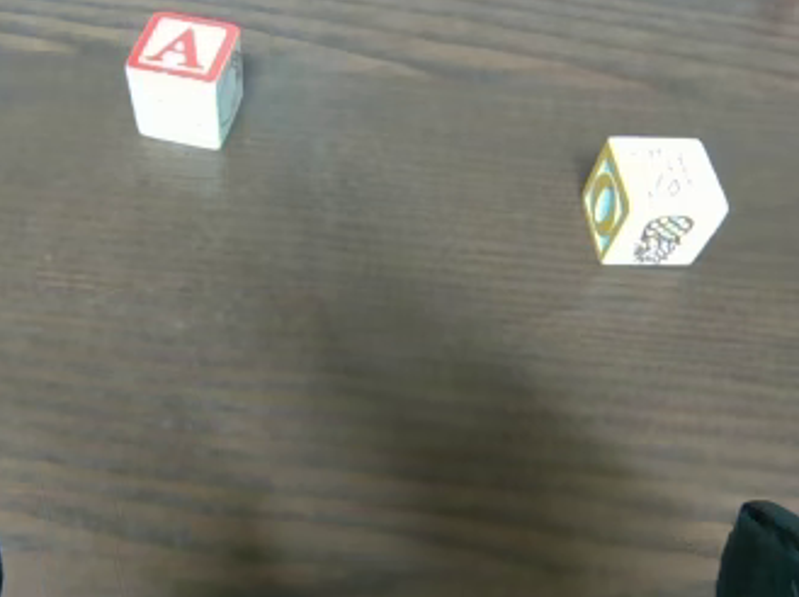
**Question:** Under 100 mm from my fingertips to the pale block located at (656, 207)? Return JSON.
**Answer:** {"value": false}

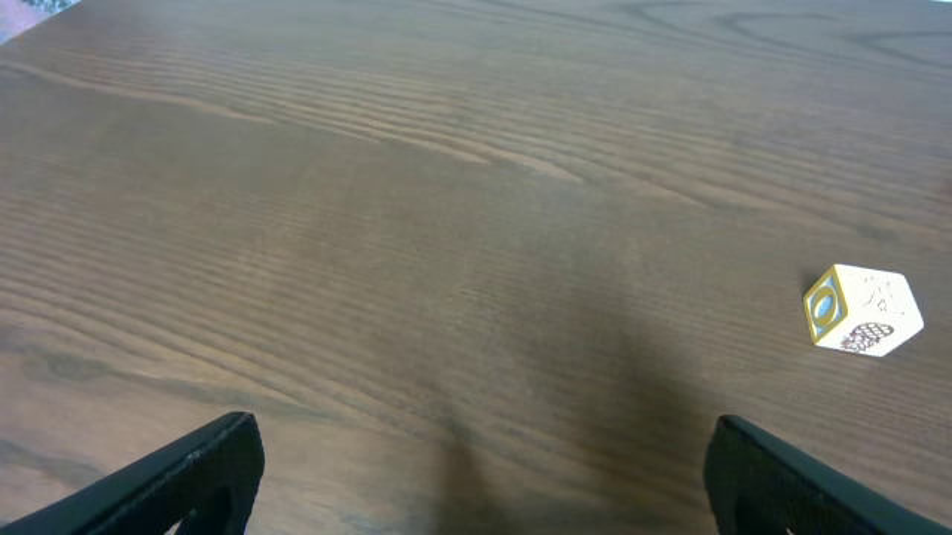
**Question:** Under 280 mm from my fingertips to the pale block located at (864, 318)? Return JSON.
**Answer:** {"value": true}

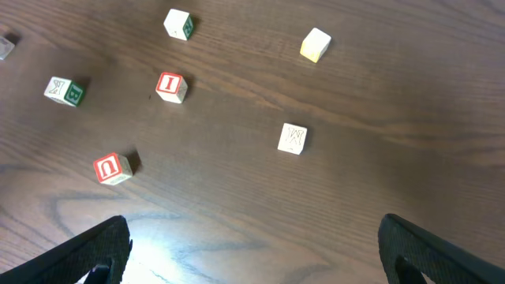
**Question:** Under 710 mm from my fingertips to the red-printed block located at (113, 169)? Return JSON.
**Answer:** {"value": true}

